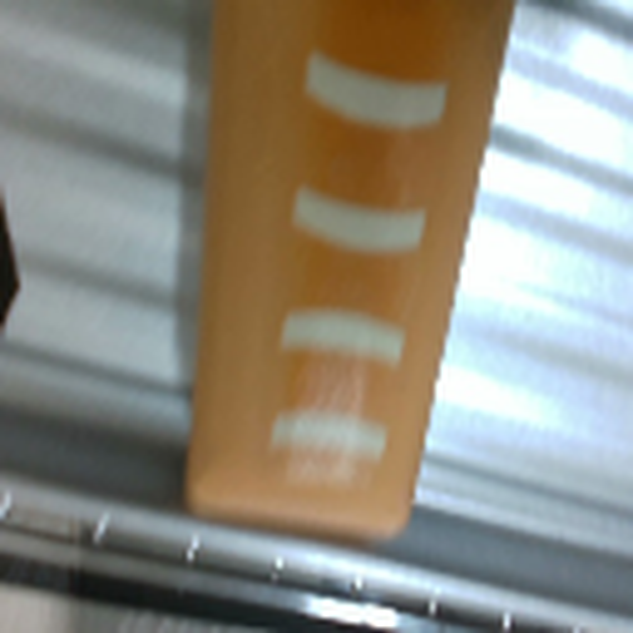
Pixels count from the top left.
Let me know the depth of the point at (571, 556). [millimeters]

about 152 mm

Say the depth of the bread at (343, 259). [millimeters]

about 98 mm

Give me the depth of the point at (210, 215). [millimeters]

about 104 mm

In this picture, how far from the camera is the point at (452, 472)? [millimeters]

about 145 mm

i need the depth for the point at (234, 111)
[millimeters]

about 96 mm

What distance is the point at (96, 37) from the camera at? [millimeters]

about 109 mm

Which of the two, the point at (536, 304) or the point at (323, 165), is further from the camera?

the point at (536, 304)

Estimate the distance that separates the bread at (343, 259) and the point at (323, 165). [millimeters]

about 12 mm

